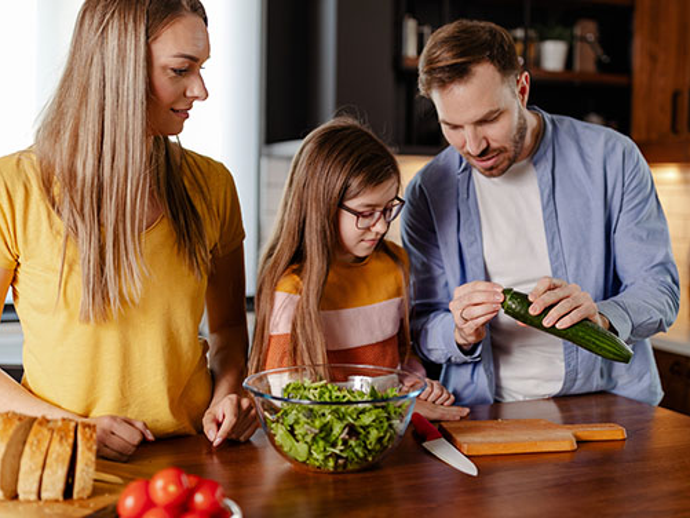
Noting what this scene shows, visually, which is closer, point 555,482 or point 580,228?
point 555,482

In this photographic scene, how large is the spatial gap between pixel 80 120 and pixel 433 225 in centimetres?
102

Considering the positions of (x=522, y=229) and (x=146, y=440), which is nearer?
(x=146, y=440)

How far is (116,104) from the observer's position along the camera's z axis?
60.1 inches

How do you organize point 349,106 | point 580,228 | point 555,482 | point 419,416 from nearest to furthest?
point 555,482, point 419,416, point 580,228, point 349,106

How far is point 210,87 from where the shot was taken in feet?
12.7

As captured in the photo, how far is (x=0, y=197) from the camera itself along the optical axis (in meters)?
1.51

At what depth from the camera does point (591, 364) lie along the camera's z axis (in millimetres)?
2075

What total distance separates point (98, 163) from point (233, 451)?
22.5 inches

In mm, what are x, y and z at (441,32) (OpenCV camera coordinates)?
(226, -530, 1998)

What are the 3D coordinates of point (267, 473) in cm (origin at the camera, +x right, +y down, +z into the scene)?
(-13, 36, 145)

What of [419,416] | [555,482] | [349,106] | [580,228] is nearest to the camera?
[555,482]

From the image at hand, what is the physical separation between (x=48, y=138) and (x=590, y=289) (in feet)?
4.28

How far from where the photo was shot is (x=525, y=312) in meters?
1.71

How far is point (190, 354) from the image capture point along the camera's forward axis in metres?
1.68

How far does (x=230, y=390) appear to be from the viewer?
1.78m

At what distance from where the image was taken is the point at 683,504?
1304mm

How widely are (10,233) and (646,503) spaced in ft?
3.77

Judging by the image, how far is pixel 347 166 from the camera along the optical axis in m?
1.91

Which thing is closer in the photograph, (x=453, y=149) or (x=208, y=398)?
(x=208, y=398)

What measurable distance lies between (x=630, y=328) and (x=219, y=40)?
8.50 ft

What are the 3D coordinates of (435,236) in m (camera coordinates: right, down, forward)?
(0.24, -0.06, 2.27)

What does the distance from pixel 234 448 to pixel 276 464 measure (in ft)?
0.42
